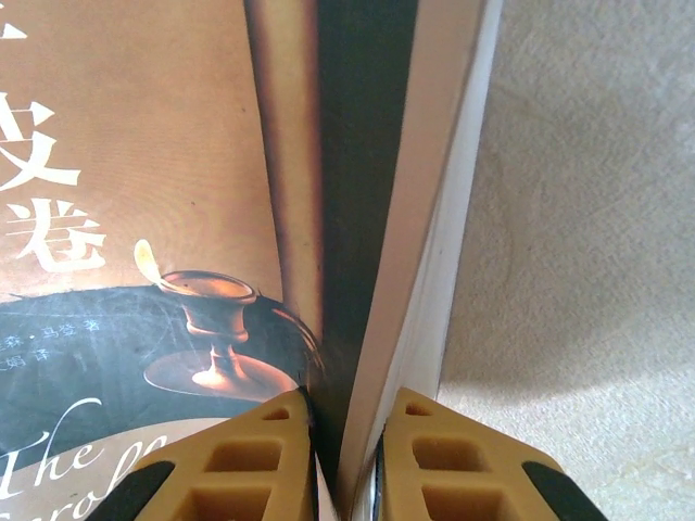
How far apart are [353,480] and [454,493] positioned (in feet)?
0.064

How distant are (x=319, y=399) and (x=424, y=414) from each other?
0.020 metres

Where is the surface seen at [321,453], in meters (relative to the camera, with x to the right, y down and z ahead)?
(-0.004, 0.037, 0.080)

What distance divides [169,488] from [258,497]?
1.2cm

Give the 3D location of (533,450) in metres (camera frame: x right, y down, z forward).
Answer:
(0.029, 0.030, 0.066)

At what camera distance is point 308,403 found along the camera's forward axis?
0.271 feet

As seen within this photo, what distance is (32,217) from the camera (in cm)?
12.0

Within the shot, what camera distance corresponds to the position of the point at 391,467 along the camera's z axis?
0.203 ft

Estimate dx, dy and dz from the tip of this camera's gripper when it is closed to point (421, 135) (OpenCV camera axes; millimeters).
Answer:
(8, -48, -45)

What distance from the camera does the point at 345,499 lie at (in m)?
0.073

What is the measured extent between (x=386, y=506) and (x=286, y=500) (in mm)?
14

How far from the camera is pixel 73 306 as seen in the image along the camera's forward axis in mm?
137

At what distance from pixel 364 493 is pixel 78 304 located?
4.38 inches

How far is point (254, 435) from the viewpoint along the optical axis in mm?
72

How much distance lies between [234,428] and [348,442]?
20 mm

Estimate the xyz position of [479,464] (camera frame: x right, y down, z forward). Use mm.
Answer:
(21, 33, 67)

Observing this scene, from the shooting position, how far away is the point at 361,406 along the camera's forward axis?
67mm

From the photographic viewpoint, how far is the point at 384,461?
0.211 feet

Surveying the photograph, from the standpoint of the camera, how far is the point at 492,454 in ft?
0.216
